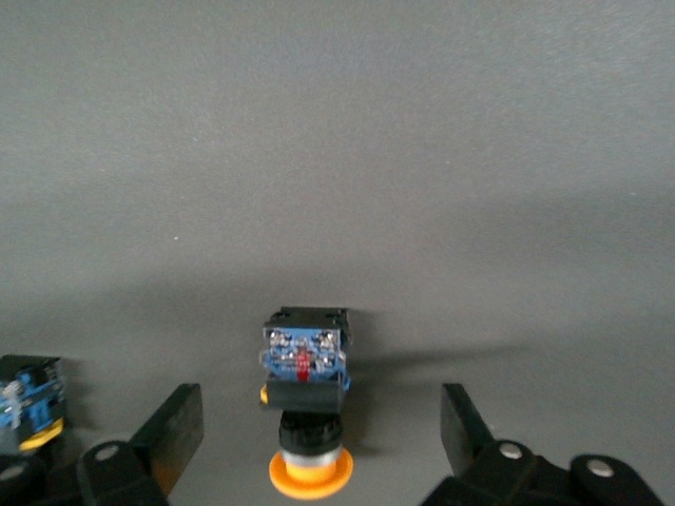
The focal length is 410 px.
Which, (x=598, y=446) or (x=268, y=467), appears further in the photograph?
(x=268, y=467)

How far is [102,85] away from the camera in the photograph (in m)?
0.188

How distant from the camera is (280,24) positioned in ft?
0.572

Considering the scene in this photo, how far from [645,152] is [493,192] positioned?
63 mm

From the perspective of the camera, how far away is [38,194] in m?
0.203

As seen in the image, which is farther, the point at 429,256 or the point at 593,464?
the point at 429,256

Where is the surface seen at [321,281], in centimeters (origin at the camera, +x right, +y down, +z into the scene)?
(-0.9, 1.3, 19.5)

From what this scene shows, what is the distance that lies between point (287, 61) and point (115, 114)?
0.086m

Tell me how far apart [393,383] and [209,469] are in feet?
0.375

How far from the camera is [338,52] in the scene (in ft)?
0.570

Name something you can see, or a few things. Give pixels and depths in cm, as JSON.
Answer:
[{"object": "orange-yellow cap", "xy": [311, 477], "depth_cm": 18.2}]

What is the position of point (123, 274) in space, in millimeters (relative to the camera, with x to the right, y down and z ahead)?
(-110, 10, 205)

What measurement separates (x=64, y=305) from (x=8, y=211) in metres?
0.055

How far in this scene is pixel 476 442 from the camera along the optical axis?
113 mm

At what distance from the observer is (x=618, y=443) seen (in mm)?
191

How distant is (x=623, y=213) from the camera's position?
0.172 meters

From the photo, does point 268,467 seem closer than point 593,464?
No

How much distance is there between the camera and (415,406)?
0.201 meters
